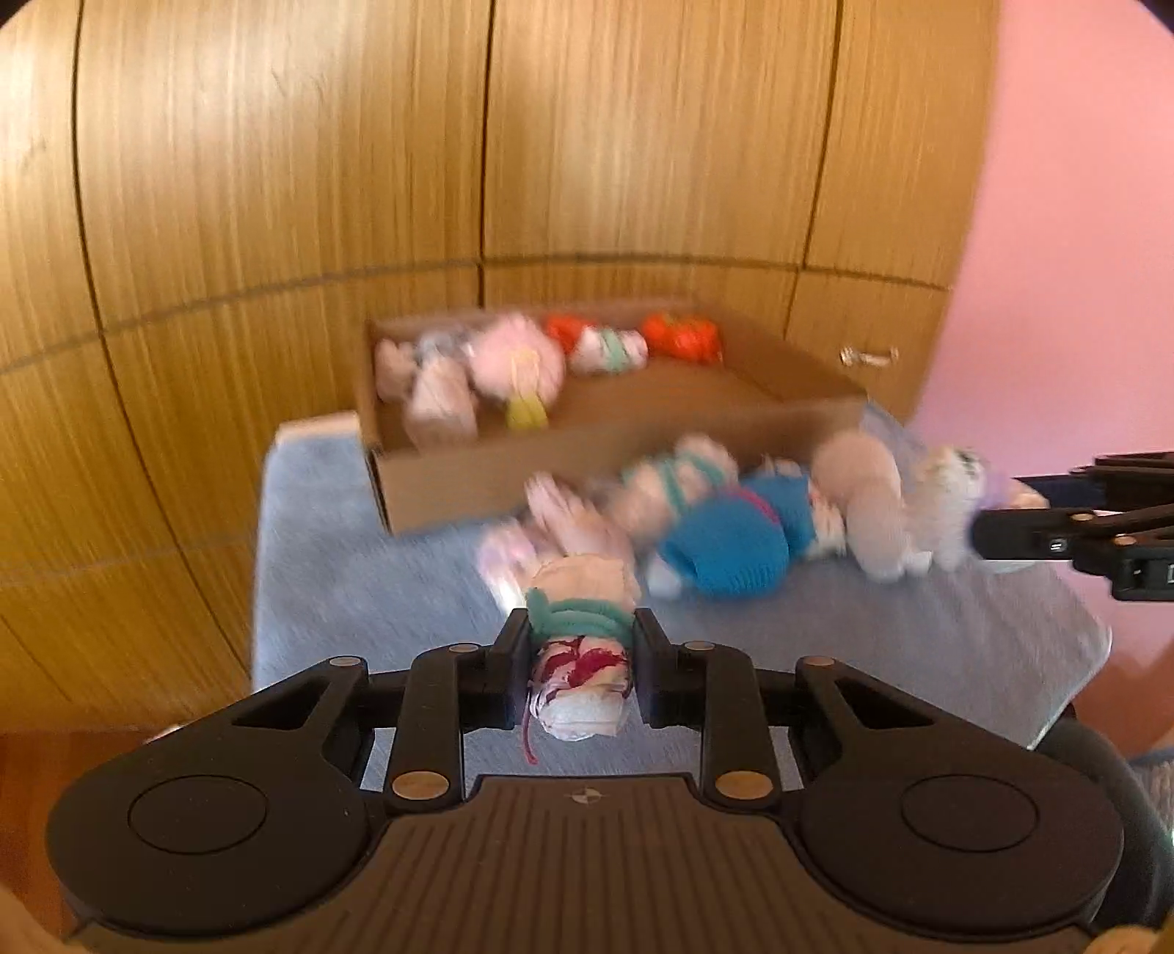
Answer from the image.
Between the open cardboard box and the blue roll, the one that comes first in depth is the blue roll.
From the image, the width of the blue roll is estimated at 0.056 m.
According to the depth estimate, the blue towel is 0.258 m from the camera.
